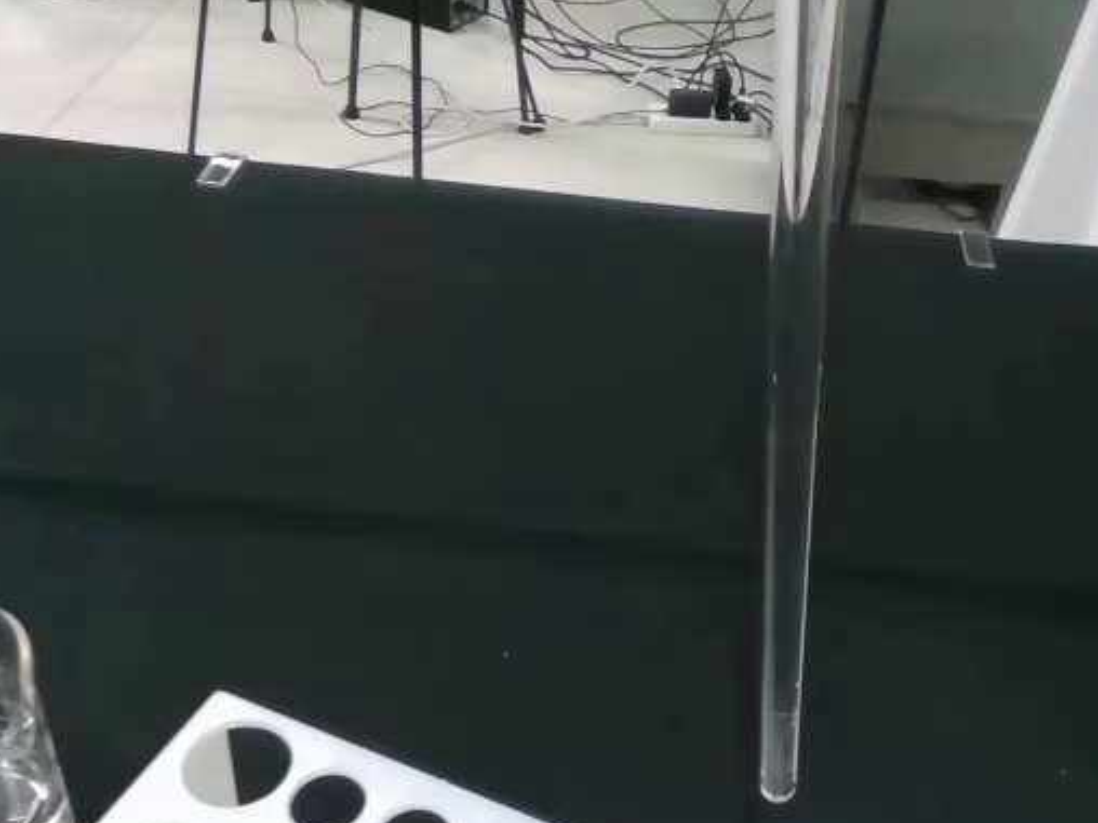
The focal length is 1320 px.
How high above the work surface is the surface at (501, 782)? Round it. Its height is 0 centimeters.
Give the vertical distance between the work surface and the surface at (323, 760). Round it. Its height is 9 centimeters.
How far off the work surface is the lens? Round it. It's 42 centimeters up.
